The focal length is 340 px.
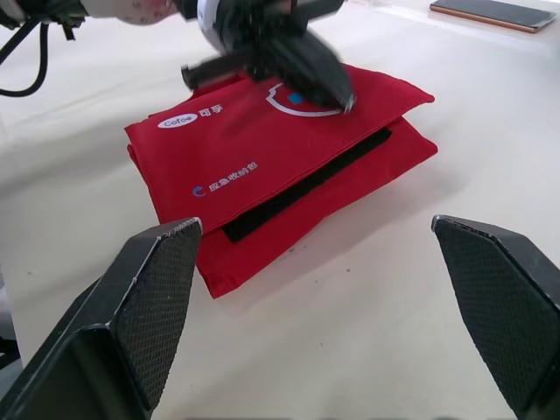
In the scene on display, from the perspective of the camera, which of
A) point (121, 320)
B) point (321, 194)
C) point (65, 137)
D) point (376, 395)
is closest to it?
point (121, 320)

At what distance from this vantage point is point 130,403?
6.4 centimetres

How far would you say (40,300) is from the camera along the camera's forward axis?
0.212 metres

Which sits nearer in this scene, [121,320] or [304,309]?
[121,320]

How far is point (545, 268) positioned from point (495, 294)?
11 mm

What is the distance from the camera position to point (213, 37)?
0.754 feet

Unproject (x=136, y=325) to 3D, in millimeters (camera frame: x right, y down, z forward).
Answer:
(-27, 21, 62)

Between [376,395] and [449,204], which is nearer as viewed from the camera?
[376,395]

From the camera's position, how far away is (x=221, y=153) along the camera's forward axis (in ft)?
0.734

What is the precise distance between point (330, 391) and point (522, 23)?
1.719ft

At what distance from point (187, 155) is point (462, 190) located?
0.639 feet

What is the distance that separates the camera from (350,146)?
0.683ft

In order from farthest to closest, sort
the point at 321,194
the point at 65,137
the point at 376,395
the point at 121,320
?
the point at 65,137
the point at 321,194
the point at 376,395
the point at 121,320

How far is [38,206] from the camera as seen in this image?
0.894 ft

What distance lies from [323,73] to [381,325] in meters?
0.139

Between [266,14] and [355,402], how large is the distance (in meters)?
0.220

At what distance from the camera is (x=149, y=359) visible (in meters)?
0.066

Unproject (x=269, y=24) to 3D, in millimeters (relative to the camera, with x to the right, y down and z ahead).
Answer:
(-7, -114, 209)

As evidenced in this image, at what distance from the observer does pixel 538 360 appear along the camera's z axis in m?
0.061

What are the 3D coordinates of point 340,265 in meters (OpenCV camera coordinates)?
(0.037, 0.034, 0.208)

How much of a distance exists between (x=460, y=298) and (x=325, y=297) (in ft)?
0.362

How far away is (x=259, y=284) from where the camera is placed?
0.203 m
